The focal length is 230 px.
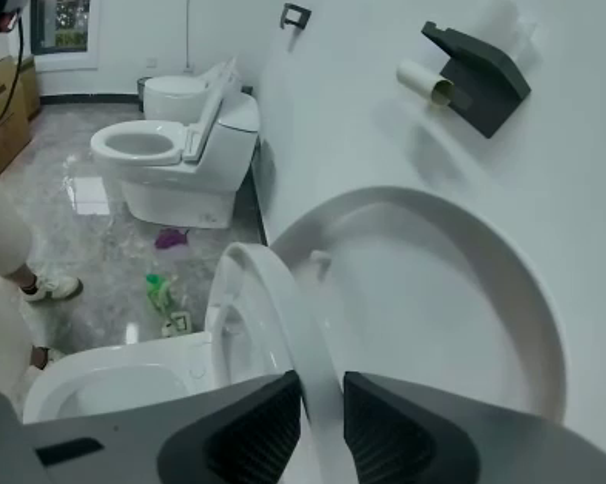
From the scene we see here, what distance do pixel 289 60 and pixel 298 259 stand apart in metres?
1.282

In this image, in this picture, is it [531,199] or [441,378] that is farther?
[531,199]

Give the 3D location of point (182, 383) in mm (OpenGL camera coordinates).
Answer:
(-279, -312, -446)

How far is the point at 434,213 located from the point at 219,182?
1.033m

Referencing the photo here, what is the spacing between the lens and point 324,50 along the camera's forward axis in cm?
77.3

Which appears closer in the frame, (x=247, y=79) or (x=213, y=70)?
(x=213, y=70)

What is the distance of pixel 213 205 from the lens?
1216 millimetres

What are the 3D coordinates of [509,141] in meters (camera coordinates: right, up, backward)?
(0.303, 0.160, -0.263)

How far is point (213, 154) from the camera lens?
0.928 m

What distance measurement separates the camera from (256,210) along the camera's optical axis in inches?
59.24

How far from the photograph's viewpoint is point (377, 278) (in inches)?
9.13

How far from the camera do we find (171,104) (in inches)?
53.88

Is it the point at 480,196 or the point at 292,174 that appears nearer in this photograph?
the point at 480,196

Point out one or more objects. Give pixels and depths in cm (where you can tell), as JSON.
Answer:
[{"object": "black paper holder", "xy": [475, 77], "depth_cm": 28.9}, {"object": "thin white plastic toilet seat", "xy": [275, 324]}, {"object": "white oval lid", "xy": [481, 316], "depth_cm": 14.3}]

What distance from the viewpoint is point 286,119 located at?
109.1cm

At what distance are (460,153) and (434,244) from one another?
0.884 ft

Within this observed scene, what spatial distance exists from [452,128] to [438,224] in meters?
0.299

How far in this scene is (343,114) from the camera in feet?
2.159
